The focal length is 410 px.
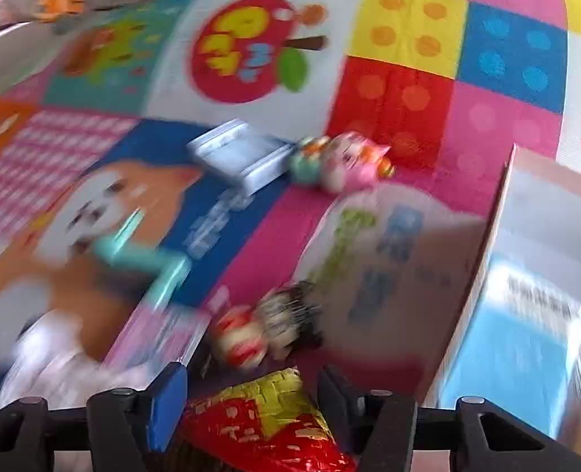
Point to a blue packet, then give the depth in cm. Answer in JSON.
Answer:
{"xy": [519, 344], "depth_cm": 16.6}

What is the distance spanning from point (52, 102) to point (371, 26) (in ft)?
1.331

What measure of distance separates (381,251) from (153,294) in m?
0.147

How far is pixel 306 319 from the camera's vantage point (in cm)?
21.0

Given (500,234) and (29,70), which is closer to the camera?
(500,234)

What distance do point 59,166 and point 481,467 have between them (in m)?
0.446

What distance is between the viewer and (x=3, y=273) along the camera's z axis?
28.0 centimetres

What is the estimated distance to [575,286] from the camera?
24.0 centimetres

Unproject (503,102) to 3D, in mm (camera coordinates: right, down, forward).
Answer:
(183, -116, 312)

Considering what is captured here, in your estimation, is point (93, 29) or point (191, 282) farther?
point (93, 29)

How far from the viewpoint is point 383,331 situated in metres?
0.229

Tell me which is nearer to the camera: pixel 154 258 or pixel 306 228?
pixel 154 258

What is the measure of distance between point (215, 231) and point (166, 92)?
0.691 feet

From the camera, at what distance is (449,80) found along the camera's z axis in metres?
0.328

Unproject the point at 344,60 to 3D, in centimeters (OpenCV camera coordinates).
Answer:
(5.1, -16.1, 35.7)

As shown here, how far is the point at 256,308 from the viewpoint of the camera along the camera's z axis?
0.712 ft

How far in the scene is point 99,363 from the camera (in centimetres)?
21.2

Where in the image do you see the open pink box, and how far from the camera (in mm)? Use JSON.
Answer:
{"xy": [519, 209], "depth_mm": 256}

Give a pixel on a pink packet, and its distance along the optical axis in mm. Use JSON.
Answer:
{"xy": [159, 338], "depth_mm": 209}

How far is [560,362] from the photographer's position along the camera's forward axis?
156 millimetres
